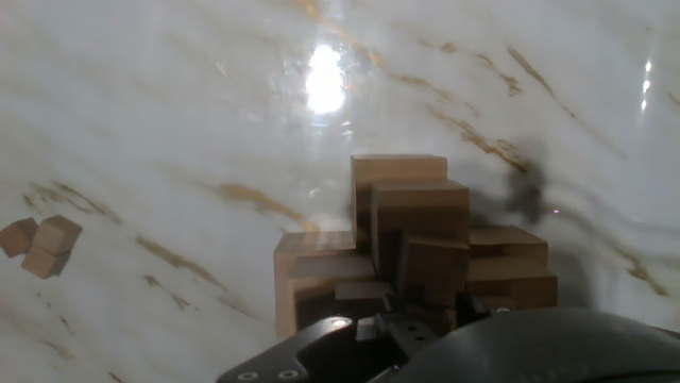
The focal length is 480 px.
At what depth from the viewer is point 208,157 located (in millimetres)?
360

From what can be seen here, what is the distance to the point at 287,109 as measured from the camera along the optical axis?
1.168 ft

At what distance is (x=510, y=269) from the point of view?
27.9 centimetres

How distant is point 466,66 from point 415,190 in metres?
0.144

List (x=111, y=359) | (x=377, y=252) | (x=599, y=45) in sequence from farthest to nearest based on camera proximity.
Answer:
(x=111, y=359) → (x=599, y=45) → (x=377, y=252)

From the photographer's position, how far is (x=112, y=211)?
14.29 inches

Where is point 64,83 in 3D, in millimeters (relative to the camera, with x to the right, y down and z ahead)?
(-206, -80, 351)

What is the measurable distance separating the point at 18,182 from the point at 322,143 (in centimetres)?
22.8

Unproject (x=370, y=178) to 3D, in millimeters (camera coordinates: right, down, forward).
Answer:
(15, -10, 301)

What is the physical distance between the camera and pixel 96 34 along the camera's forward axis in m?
0.347

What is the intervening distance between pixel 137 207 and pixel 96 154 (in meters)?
0.049

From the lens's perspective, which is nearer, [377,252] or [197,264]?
[377,252]

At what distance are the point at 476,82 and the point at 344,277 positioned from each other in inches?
7.32

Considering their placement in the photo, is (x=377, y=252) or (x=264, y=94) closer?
(x=377, y=252)

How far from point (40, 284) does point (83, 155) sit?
106mm

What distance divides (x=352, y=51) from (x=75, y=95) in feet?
0.669

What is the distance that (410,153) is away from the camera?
36.2 centimetres

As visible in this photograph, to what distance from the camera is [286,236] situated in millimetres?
355

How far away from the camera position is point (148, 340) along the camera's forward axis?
0.376 meters

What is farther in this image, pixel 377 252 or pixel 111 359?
pixel 111 359

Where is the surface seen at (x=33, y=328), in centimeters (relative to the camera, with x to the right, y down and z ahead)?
(-24.3, 10.4, 37.3)

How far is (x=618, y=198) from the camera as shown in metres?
0.369

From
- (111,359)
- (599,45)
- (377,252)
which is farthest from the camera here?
(111,359)
